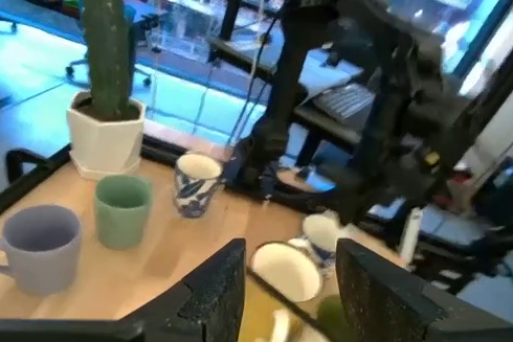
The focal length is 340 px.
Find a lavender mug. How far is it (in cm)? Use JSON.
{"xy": [40, 241], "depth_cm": 45.9}
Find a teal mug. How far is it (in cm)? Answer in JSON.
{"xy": [124, 191], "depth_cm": 56.0}
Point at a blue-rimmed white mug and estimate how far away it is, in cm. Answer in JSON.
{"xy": [198, 168], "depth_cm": 63.0}
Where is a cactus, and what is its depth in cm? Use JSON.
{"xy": [105, 19], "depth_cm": 51.8}
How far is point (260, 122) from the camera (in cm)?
68.6
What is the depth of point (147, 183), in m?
0.556
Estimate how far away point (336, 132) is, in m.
1.120
